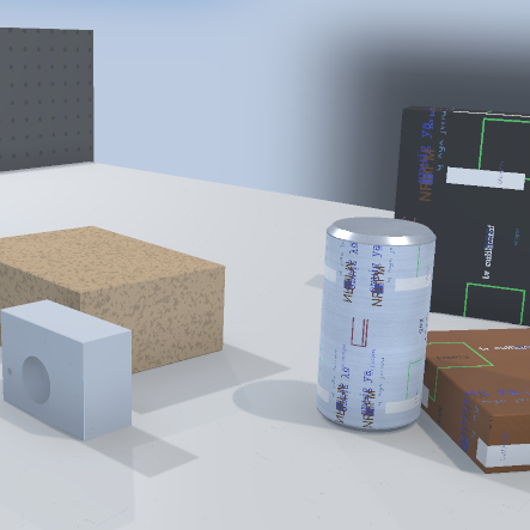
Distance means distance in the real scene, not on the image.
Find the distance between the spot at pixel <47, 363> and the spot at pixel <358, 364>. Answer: 18.4cm
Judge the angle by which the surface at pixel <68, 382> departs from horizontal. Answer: 90°
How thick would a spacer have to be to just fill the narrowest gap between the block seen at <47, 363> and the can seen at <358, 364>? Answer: 11.7cm
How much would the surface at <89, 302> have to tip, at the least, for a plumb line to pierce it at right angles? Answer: 90°
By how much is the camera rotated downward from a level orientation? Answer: 14°
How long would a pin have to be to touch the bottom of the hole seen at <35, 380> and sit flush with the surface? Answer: 1.3cm
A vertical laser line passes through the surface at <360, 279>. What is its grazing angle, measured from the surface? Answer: 0°
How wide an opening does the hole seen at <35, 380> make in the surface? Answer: 3.0cm
